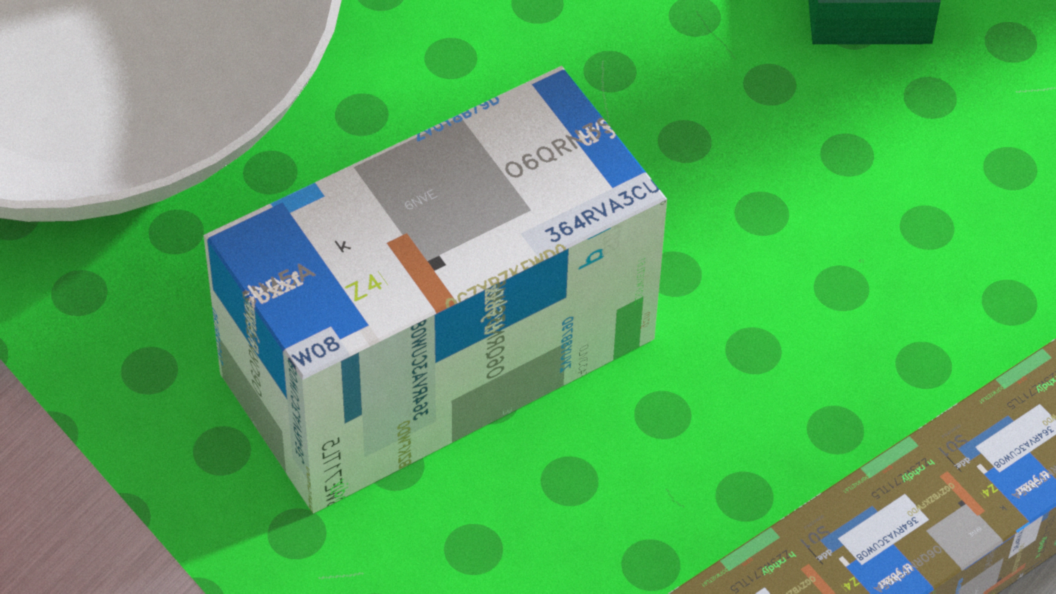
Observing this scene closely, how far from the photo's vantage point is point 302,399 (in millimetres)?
913

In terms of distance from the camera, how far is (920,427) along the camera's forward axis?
3.099 feet

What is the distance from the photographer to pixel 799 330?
100.8 cm

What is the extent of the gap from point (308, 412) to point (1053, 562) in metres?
0.236

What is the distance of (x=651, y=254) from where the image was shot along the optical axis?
3.155ft

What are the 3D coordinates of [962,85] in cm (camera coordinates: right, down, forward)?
(14.9, -7.2, 106.7)

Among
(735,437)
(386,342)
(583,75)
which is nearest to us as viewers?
(386,342)

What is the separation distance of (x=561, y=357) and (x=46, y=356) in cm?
16.6

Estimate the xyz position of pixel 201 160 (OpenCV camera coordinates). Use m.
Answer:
(-0.102, -0.043, 0.977)

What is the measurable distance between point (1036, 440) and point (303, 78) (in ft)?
0.847

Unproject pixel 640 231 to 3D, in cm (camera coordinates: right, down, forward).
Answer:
(3.4, -2.0, 94.7)

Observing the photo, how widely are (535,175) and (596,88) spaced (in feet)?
0.410

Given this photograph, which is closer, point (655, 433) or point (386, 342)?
point (386, 342)

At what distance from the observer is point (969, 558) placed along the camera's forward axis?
36.17 inches

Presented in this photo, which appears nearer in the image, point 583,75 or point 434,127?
point 434,127

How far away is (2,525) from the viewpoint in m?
0.963

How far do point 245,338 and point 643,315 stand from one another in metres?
0.130

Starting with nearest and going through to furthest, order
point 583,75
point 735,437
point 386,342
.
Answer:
1. point 386,342
2. point 735,437
3. point 583,75

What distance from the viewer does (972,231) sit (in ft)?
3.385

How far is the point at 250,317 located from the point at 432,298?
0.181ft

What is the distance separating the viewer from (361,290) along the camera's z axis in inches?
36.22

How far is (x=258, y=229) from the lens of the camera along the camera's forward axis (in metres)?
0.932
